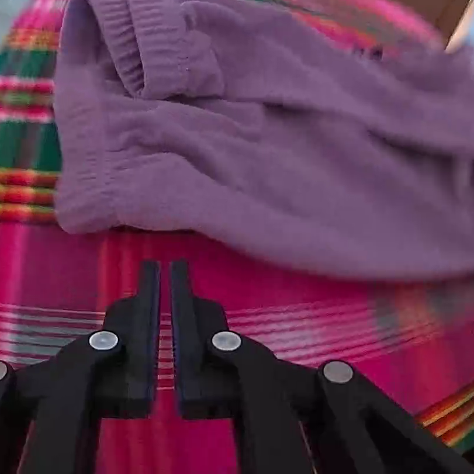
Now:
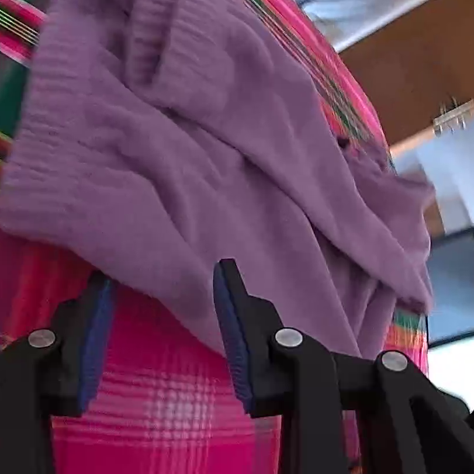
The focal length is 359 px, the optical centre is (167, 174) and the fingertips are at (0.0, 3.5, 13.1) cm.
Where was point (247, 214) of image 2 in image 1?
[293, 148]
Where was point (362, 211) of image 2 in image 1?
[411, 101]
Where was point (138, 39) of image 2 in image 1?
[121, 58]
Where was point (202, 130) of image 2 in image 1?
[217, 100]
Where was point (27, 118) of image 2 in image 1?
[64, 154]
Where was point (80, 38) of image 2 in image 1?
[83, 81]
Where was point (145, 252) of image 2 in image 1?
[200, 209]
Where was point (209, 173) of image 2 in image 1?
[236, 130]
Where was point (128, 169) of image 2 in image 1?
[154, 152]
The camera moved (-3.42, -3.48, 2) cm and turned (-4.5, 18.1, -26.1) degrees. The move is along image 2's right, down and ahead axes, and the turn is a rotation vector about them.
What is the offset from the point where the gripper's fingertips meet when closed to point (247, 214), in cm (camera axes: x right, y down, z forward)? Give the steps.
Same point in image 1: (293, 148)
Lens distortion: small
Corrected for the turn = (293, 148) rotated by (4.5, -18.1, 26.1) degrees = (183, 153)
Shift in x = 183 - 247 = -64 px
Pixels from centre = 183 - 167 = 16 px
Depth = (focal length · move right - pixels from centre · move ahead) / shift = (359 · (-3.42) - 16 · 2) / (-64) = (-1227.78 - 32) / (-64) = -1259.78 / (-64) = 19.7 cm
Right of the camera ≈ 4.5 cm
Down from the camera ≈ 2.3 cm
From the fingertips = (right, down, depth) - fingertips = (4.5, 2.3, 19.7) - (0.0, 3.5, 13.1) = (4.5, -1.2, 6.6) cm
Between the fingers? no
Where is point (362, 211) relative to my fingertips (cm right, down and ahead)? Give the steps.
Same point in image 1: (411, 101)
Lens distortion: too large to triangulate
Estimated depth ≈ 24.4 cm
Right of the camera ≈ 14.8 cm
Down from the camera ≈ 2.8 cm
From the fingertips = (right, down, depth) - fingertips = (14.8, 2.8, 24.4) - (0.0, 3.5, 13.1) = (14.8, -0.7, 11.3) cm
Between the fingers? no
